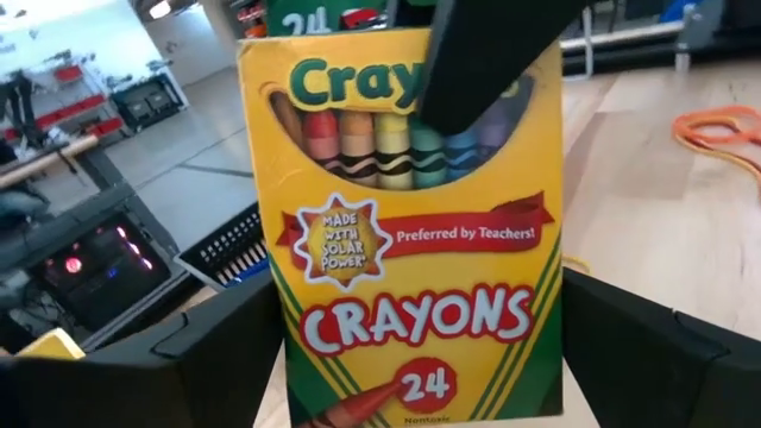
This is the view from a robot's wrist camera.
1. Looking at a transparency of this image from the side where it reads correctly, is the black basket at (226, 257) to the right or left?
left
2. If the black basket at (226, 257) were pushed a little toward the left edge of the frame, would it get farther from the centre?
yes
